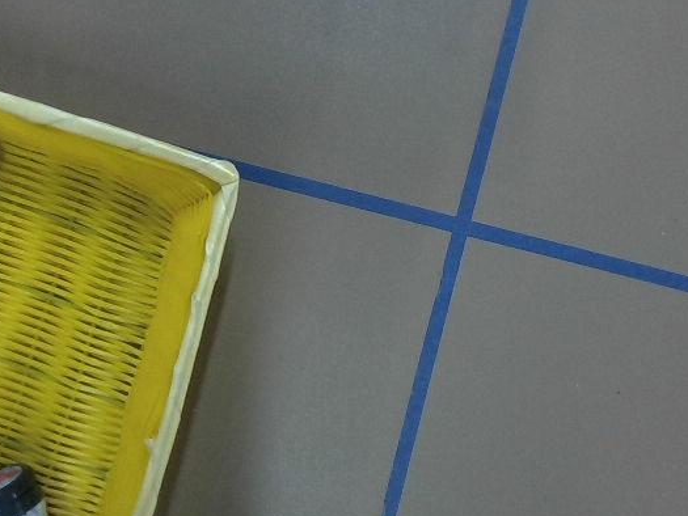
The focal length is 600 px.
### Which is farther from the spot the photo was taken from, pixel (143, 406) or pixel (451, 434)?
pixel (451, 434)

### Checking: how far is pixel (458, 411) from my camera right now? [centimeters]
39.0

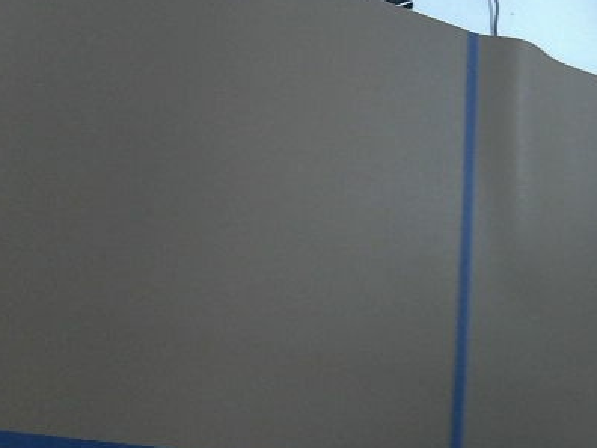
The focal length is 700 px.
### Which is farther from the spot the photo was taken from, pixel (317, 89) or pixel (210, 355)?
pixel (317, 89)

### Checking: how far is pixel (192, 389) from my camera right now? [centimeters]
45.6

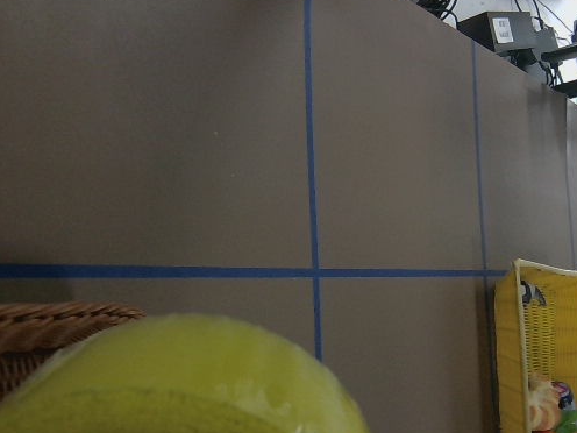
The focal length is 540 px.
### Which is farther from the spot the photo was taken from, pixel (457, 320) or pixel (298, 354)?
pixel (457, 320)

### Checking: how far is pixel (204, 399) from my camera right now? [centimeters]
9.6

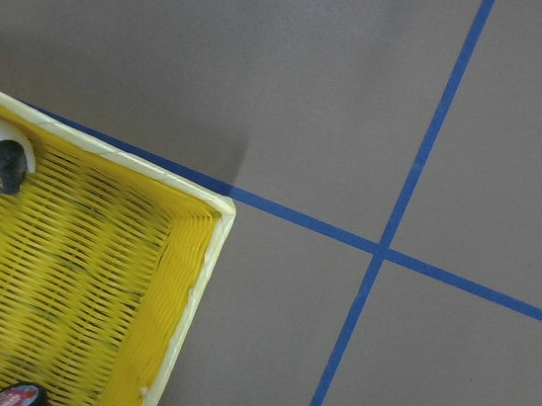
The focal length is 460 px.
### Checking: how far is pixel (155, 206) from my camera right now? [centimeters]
35.8

